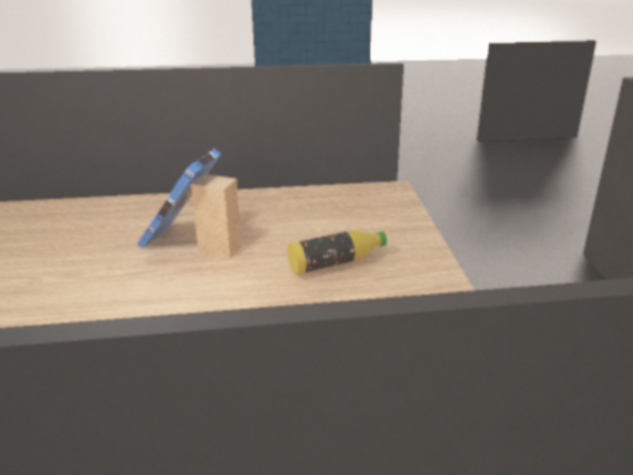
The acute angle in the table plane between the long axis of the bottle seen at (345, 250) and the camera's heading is 68°.
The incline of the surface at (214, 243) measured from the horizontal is 90°.
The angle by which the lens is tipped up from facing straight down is 60°.
